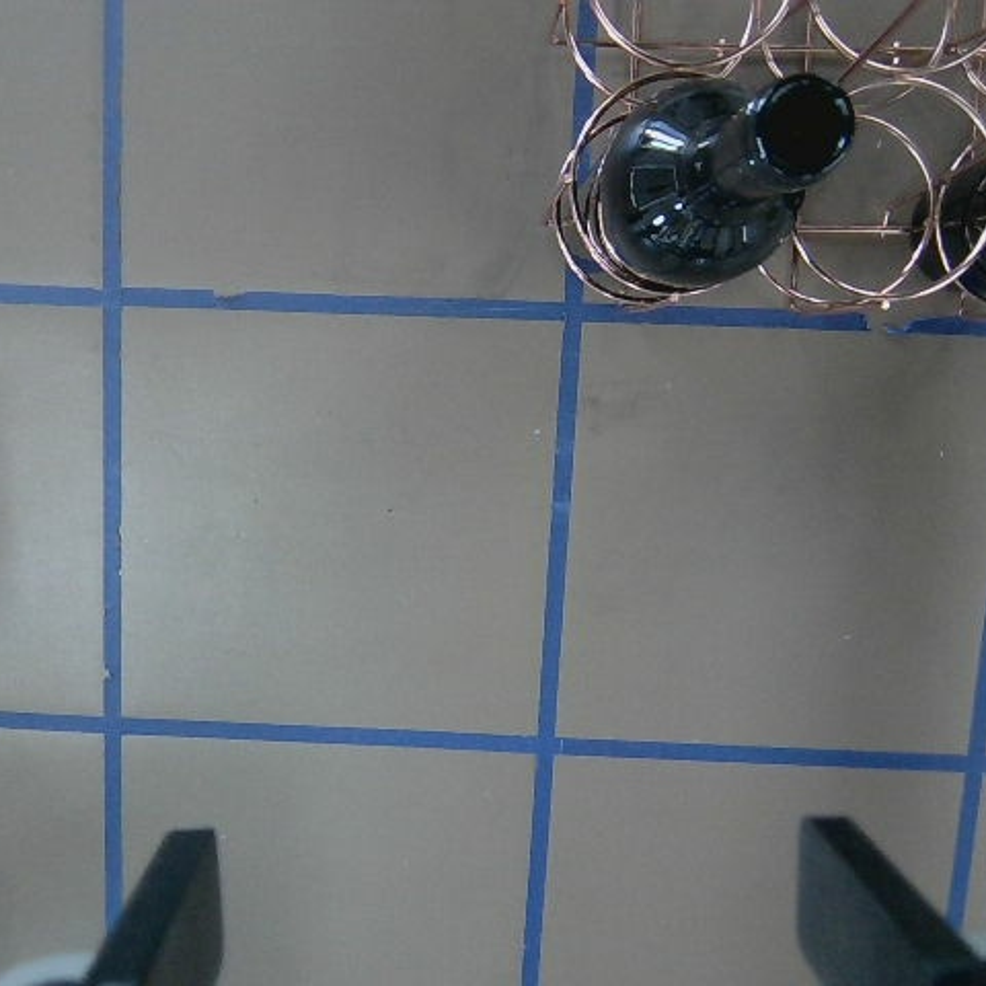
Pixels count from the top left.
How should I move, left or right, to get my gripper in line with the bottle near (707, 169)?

right

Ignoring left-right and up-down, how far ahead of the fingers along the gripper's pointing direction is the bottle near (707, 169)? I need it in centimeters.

14.6

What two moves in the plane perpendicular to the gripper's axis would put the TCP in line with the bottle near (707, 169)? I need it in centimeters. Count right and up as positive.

[7.2, 14.6]

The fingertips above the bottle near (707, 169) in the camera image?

no

